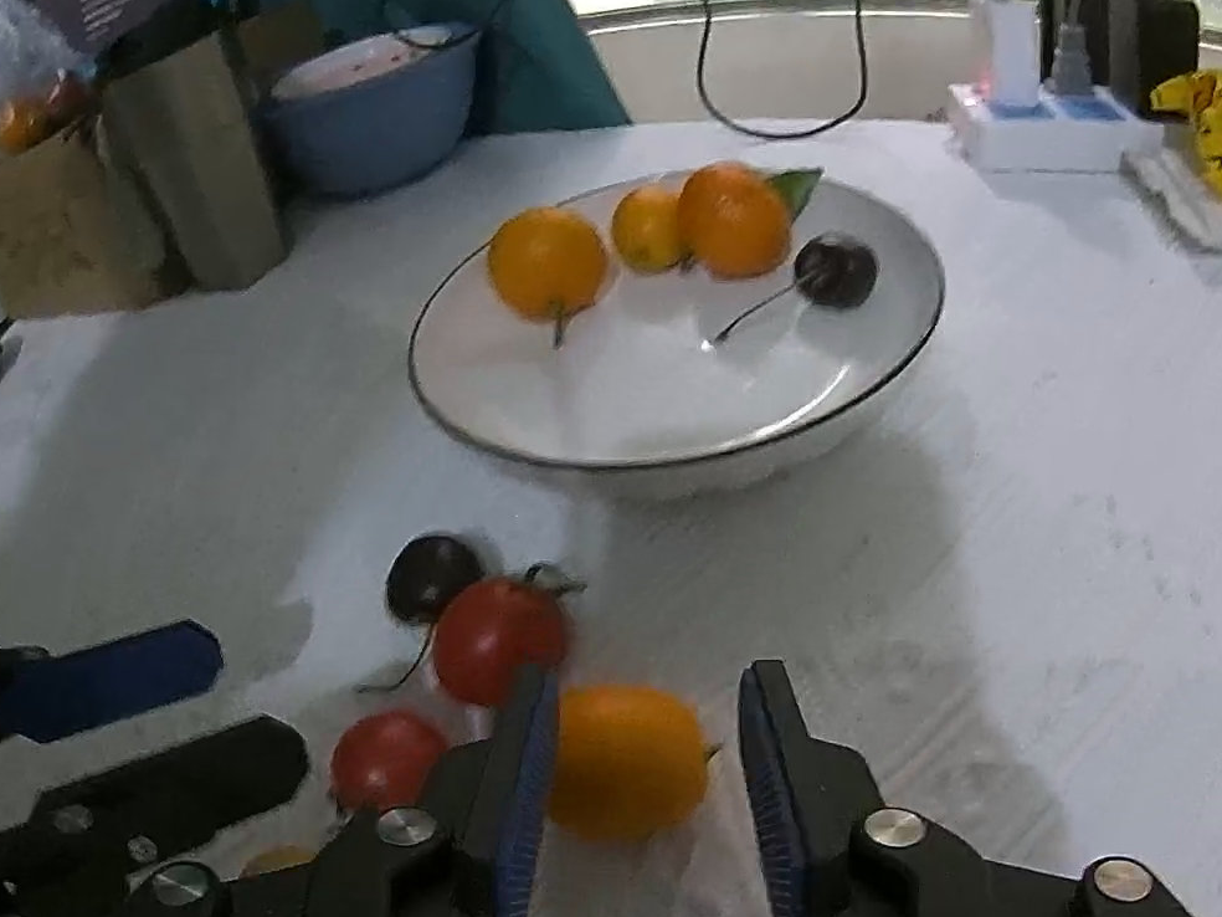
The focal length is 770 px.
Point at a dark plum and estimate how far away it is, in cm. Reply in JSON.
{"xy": [432, 574], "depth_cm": 18.7}
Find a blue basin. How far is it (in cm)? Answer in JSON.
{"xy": [376, 131], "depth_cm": 39.7}
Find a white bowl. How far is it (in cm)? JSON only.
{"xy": [857, 404], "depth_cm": 18.6}
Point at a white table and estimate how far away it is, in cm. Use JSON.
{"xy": [1093, 541], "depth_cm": 17.5}
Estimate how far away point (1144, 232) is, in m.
0.270
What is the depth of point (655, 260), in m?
0.287
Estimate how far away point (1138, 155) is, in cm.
29.5
